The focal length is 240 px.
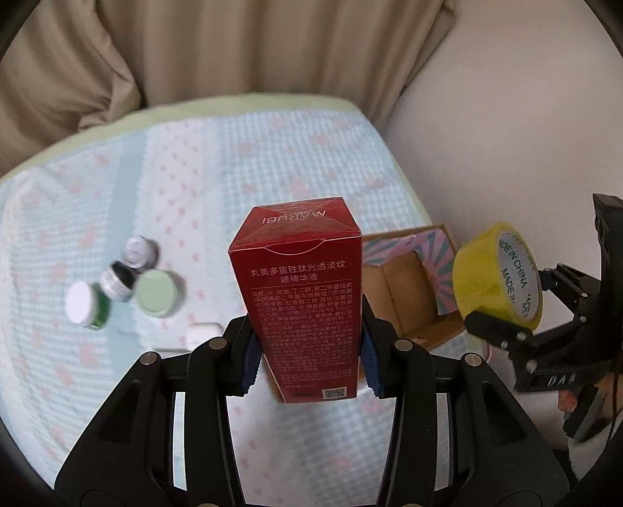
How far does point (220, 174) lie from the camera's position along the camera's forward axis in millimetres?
422

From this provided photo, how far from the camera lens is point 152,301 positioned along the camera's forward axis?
0.27 meters

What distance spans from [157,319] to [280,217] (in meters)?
0.32

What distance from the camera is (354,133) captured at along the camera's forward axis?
549 mm

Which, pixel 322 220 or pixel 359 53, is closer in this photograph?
pixel 322 220

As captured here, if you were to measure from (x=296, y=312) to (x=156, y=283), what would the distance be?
0.30 meters

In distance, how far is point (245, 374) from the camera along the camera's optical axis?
66mm

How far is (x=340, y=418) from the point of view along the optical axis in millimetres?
276

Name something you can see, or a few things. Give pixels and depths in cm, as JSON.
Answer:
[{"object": "tall red carton", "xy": [302, 296], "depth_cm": 7.5}, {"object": "pale wall", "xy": [505, 136], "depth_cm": 38.4}, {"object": "box", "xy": [405, 289], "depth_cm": 38.8}, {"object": "light blue patterned cloth", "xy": [272, 156], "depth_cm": 46.6}, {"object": "tape roll", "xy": [496, 278], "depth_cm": 11.5}]

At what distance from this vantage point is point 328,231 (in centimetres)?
7.5

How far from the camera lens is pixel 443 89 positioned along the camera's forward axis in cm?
51.0

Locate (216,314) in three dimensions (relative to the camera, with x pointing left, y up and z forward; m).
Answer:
(0.138, -0.109, 0.318)

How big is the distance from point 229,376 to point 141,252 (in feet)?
1.07

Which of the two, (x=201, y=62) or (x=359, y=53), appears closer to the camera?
(x=201, y=62)

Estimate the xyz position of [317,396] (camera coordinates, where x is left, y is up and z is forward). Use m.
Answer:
(-0.003, -0.080, 0.103)

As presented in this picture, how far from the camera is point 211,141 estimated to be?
0.45 meters

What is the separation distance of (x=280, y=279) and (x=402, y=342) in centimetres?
4.8

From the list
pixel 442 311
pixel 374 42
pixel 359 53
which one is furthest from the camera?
pixel 359 53
